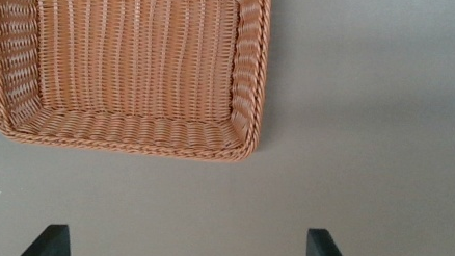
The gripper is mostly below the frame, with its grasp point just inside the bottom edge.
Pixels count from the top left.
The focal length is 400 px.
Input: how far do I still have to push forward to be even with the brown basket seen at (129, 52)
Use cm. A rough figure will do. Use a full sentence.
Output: Along the gripper's pointing direction, the brown basket seen at (129, 52) lies ahead of the fingertips by 40 cm.
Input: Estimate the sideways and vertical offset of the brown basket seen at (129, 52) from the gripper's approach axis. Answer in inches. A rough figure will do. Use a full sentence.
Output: Aligning the claw with the brown basket seen at (129, 52) in the end effector's frame takes 4 in to the left and 4 in up.
